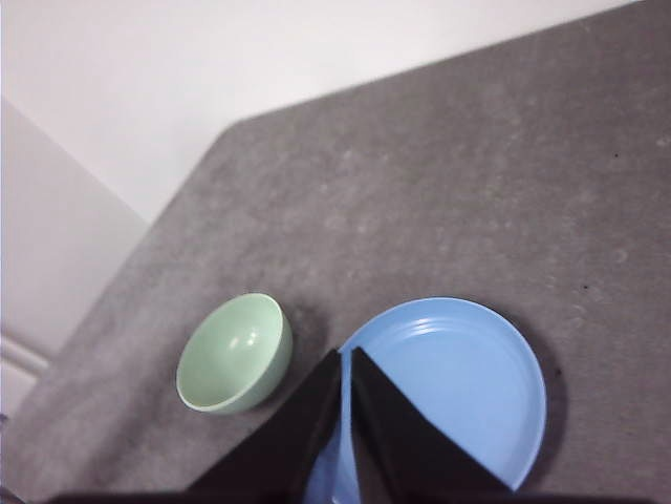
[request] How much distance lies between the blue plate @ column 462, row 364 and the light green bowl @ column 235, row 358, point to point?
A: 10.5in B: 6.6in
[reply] A
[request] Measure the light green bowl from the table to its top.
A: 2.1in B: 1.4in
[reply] A
